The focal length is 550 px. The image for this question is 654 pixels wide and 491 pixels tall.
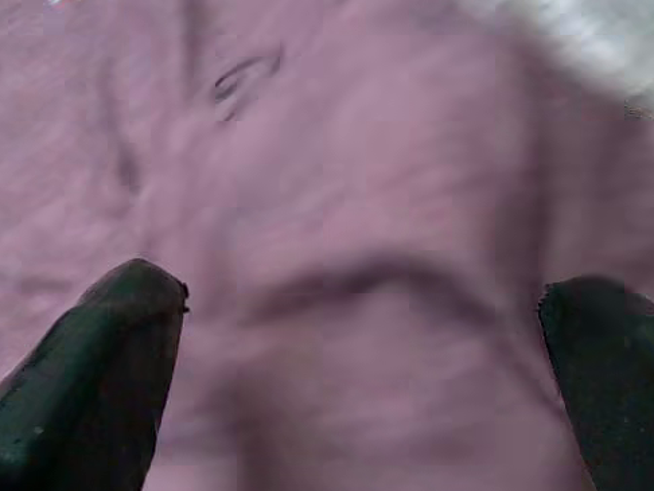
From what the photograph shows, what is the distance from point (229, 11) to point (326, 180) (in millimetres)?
203

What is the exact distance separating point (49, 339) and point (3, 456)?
0.019 metres

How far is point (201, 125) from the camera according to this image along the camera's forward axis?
10.12 inches

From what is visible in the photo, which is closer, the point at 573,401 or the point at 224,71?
the point at 573,401

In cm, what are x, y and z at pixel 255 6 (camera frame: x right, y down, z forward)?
(-4.1, -13.6, 31.9)

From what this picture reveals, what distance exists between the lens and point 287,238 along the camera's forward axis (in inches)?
6.36

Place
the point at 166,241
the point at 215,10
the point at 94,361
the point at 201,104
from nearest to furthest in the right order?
the point at 94,361
the point at 166,241
the point at 201,104
the point at 215,10

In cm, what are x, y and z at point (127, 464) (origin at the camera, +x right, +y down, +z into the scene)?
(-2.7, 2.9, 7.3)

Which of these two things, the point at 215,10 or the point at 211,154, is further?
the point at 215,10

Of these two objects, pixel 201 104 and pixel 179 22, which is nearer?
pixel 201 104

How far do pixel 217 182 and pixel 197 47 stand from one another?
13.2 centimetres

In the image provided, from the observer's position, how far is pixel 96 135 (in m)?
0.294

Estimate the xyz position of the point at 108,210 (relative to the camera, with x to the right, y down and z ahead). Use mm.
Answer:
(-97, -15, 244)

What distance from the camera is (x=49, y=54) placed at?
1.321 feet

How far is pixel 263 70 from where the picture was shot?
0.852ft

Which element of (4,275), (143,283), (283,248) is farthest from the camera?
(4,275)

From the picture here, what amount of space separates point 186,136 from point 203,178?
4.2 centimetres

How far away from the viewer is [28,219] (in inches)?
10.35

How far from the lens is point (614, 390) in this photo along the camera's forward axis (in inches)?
3.05

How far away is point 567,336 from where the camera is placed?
92mm

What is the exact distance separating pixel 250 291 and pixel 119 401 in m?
0.087

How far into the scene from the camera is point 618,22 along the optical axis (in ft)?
0.827

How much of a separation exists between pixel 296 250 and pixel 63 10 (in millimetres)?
419
